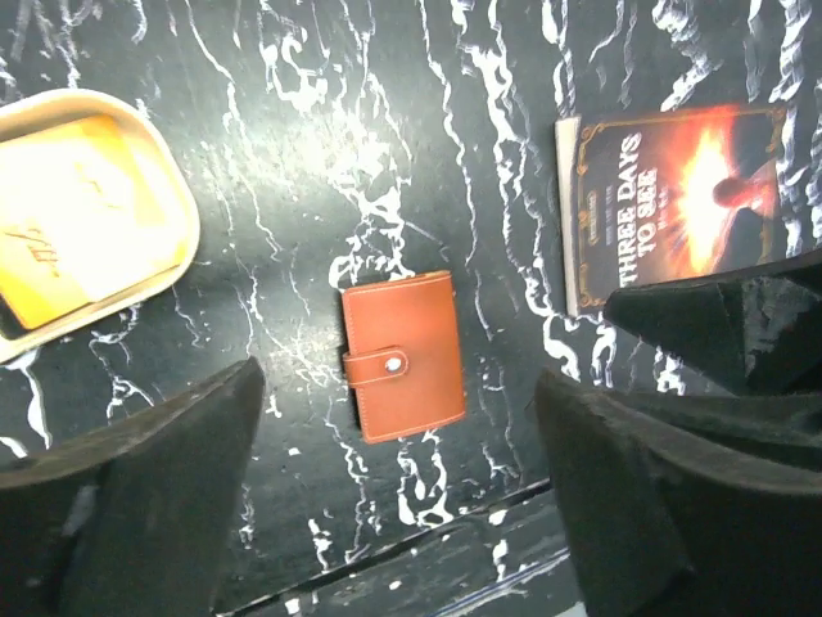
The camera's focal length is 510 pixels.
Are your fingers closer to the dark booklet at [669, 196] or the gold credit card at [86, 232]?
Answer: the gold credit card
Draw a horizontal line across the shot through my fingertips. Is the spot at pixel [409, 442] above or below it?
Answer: below
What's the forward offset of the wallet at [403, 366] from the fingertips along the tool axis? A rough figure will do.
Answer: 4 inches
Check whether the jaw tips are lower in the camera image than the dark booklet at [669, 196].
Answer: yes
